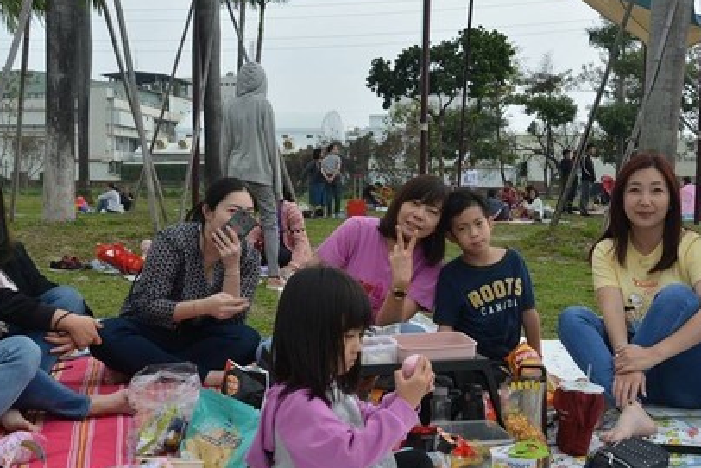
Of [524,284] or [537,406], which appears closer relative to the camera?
[537,406]

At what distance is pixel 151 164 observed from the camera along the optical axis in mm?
7133

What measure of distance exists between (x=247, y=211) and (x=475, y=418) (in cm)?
118

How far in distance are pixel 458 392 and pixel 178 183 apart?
30.8 metres

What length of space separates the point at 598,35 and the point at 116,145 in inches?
1273

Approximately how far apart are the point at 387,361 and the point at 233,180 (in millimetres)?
1094

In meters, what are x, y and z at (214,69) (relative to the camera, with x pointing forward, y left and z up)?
(9.67, 1.53, 1.85)

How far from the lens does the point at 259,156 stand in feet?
21.1

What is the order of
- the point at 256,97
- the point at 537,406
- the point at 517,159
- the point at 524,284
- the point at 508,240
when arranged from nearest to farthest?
the point at 537,406
the point at 524,284
the point at 256,97
the point at 508,240
the point at 517,159

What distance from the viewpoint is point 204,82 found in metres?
7.97

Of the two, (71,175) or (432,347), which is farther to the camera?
(71,175)

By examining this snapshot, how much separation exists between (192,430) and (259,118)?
13.9 ft

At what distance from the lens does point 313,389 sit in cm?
184

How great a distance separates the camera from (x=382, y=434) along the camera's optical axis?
1.84 metres

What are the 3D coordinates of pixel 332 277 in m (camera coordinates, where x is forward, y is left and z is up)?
(1.82, 0.04, -0.09)

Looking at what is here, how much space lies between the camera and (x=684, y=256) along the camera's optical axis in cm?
309

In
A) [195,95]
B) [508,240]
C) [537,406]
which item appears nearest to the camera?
[537,406]

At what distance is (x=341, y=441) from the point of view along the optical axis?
70.6 inches

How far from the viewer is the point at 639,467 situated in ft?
7.90

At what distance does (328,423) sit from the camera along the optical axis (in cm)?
180

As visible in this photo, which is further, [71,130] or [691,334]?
[71,130]

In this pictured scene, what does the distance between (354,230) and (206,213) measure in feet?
2.17

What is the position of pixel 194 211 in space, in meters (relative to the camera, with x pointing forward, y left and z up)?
(3.56, 0.65, 0.09)
